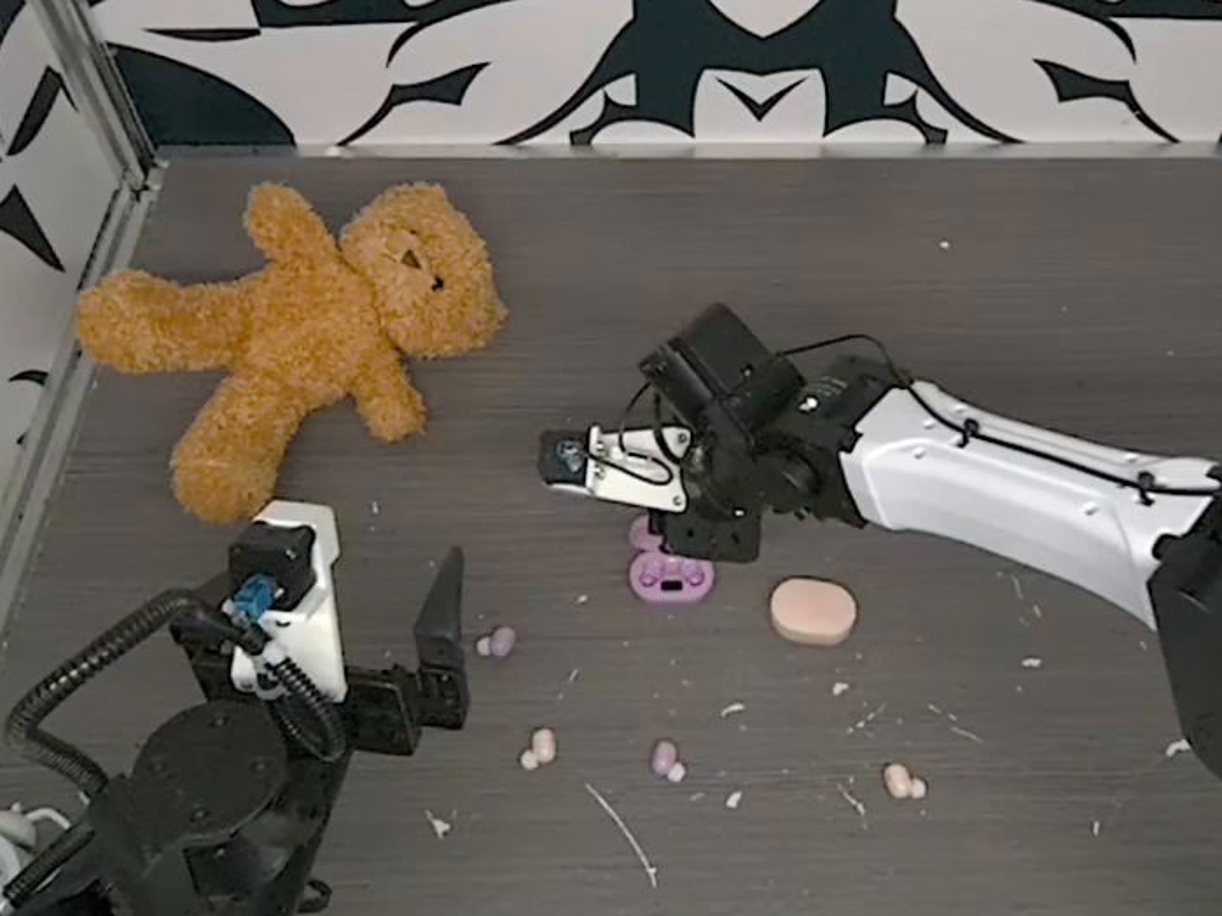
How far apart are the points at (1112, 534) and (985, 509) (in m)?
0.07
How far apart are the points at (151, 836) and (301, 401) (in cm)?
54.4
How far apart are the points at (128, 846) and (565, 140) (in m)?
0.87
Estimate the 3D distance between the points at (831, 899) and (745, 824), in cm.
7.1
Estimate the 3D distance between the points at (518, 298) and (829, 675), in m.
0.41
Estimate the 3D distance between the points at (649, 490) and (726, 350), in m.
0.12
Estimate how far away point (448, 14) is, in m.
1.17
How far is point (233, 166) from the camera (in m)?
1.25
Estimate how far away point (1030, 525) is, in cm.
59.5
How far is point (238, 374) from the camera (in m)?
1.00
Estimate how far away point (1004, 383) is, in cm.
108.0
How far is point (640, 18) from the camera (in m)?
1.18
